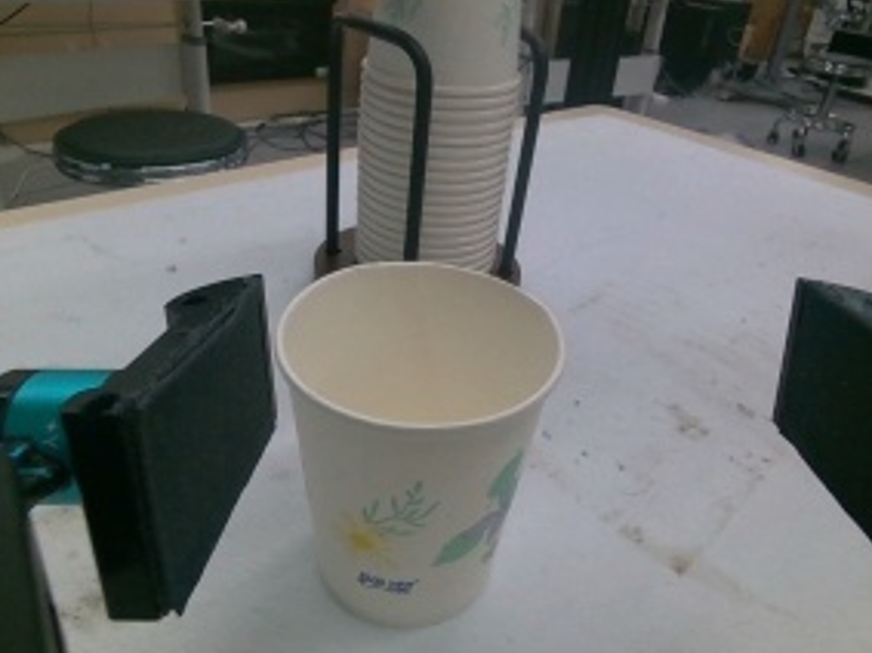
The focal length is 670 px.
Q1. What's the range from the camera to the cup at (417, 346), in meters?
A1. Approximately 0.197 meters

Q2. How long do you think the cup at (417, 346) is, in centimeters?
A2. Approximately 9.7 centimeters

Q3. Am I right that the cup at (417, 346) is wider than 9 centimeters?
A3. No

